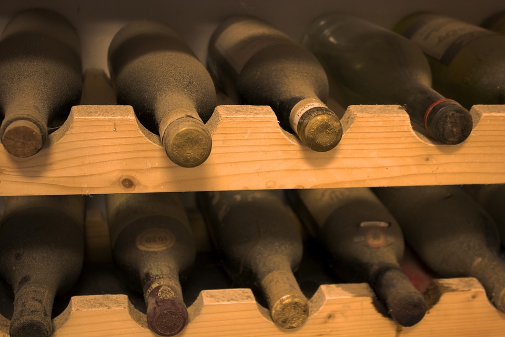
(1) Measure the width of the wine bottle at pixel (384, 73) from the image. Reply in plain English.
Solution: The wine bottle at pixel (384, 73): about 6.5 cm.
(2) I'm trying to figure out if the wine bottle at pixel (384, 73) or the bottle neck at pixel (282, 293) is closer to the camera. Which? Reply in plain English.
Solution: That's the bottle neck.
(3) How far is the bottle mouth at pixel (187, 142) from where the picture was taken? Reply in plain English.
Solution: It's about 45.4 cm away.
(4) Let's figure out how wide the bottle mouth at pixel (187, 142) is. Reply in plain English.
Solution: I'd estimate 2.9 cm.
(5) I'd like to know the distance between the wine bottle at pixel (384, 73) and the white bottle label at pixel (444, 36). Reply in plain English.
Solution: Straight line: 7.7 cm.
(6) Taking depth into account, what's the distance between the bottle mouth at pixel (187, 142) and the bottle neck at pixel (282, 293)? Reply in plain English.
Solution: Roughly 13.8 cm in a straight line.
